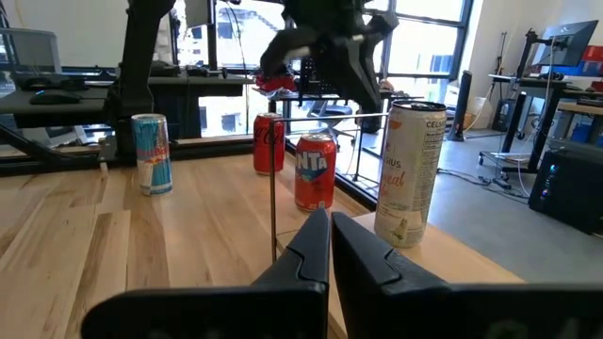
the surface at (496, 136) depth (from camera) (m) = 4.9
the surface at (450, 75) depth (from camera) (m) = 5.0
the surface at (75, 191) depth (from camera) (m) = 0.5
the surface at (580, 73) depth (from camera) (m) = 3.1
the surface at (579, 233) depth (from camera) (m) = 2.2
the surface at (153, 133) depth (from camera) (m) = 0.5
